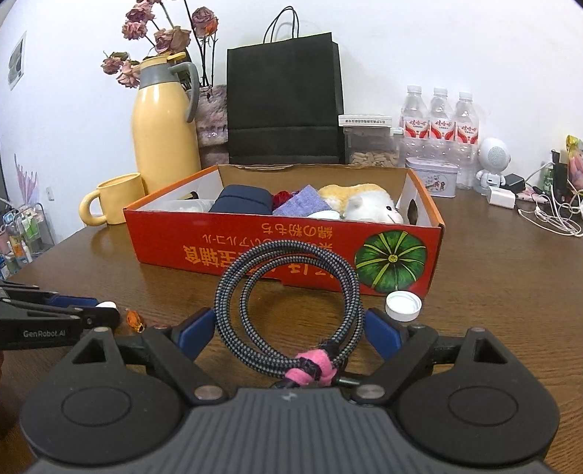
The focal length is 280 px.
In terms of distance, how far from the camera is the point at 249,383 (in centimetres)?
15.7

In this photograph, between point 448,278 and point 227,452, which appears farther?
point 448,278

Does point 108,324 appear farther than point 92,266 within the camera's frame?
No

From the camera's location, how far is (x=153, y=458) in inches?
1.23

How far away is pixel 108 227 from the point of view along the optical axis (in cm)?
44.0

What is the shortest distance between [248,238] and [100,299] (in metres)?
0.18

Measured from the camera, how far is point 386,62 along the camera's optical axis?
0.52 meters

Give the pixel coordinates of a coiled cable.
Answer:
(287,304)

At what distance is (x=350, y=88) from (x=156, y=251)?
0.55m

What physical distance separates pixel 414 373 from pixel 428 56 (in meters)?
0.67

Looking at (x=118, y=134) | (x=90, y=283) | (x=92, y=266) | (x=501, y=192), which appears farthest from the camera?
(x=118, y=134)

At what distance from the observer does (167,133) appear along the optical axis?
46.7 centimetres

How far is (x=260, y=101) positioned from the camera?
54.3 cm

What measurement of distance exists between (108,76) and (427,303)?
114.7 centimetres

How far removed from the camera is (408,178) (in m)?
0.36

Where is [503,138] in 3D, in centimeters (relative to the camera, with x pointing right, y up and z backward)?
(51.3, 24.3, -49.1)

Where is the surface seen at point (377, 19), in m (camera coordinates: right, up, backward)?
(0.200, 0.508, -0.471)

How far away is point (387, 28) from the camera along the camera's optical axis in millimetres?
475
